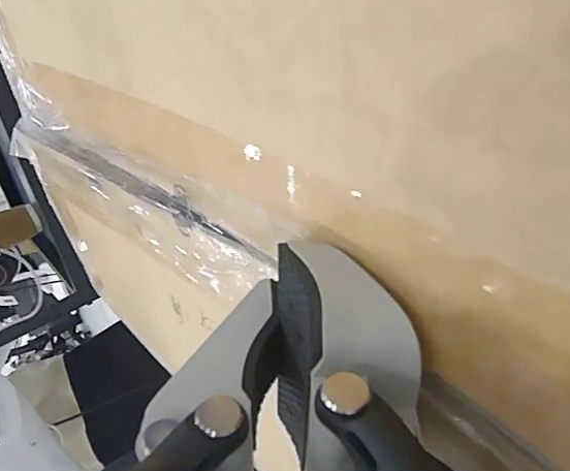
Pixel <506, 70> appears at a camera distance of 2.8 in.
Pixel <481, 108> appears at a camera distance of 3.0 in.
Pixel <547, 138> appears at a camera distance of 2.8 in.
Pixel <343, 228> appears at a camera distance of 4.5 in.
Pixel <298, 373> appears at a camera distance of 4.1 in.
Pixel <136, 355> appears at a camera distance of 33.0 in.
